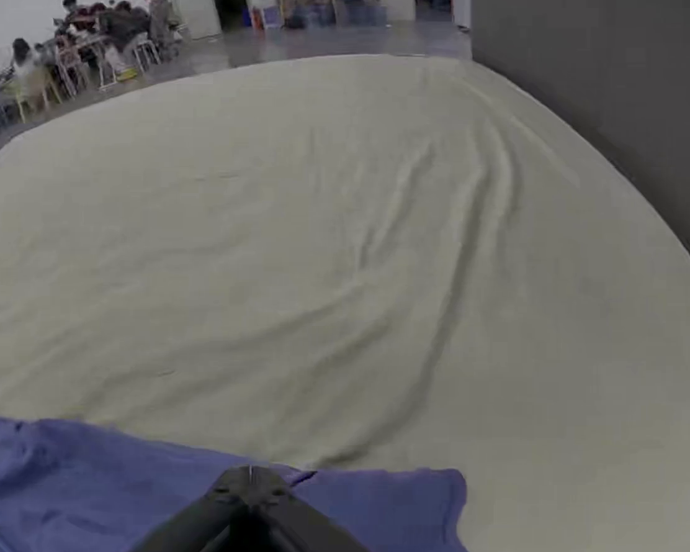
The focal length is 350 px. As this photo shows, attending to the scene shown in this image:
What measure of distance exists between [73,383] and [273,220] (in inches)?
12.24

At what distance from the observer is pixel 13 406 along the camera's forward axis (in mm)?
243

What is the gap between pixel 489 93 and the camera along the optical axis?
86.3 centimetres

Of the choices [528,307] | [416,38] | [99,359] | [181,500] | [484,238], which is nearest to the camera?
[181,500]

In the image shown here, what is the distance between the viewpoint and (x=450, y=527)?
0.21m

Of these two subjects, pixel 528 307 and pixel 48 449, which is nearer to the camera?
pixel 48 449

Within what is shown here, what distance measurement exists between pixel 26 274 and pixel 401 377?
1.796 ft

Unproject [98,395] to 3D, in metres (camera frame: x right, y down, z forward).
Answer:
(-0.233, 0.112, 0.267)

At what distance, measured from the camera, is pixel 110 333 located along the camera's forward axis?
0.32 metres

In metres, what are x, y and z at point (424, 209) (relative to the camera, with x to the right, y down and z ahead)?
(0.106, -0.088, 0.465)

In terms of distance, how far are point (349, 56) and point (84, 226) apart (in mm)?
1056

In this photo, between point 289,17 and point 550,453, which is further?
point 289,17

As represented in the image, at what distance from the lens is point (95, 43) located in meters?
3.31

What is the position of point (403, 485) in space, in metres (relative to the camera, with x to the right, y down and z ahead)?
(0.051, 0.149, 0.230)

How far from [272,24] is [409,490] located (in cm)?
710.3

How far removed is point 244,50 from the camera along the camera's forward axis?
4155mm

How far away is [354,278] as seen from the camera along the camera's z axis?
1.238ft

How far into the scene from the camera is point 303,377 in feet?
0.97

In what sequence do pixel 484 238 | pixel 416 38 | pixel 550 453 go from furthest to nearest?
pixel 416 38 > pixel 484 238 > pixel 550 453

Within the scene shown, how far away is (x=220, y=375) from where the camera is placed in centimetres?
29.1

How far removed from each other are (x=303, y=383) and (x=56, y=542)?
0.845 ft

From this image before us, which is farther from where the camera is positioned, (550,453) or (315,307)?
(315,307)

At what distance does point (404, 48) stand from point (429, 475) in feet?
15.85
